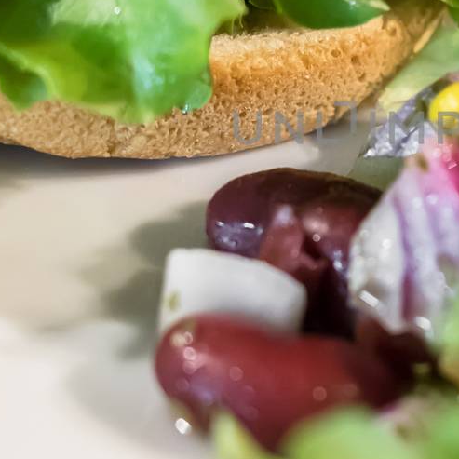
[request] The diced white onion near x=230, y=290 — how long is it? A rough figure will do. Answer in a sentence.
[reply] My estimate is 1 cm.
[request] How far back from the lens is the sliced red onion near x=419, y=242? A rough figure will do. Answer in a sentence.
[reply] The sliced red onion near x=419, y=242 sits about 13 cm away.
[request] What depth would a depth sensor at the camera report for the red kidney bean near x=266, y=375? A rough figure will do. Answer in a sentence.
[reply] The depth is 12 cm.
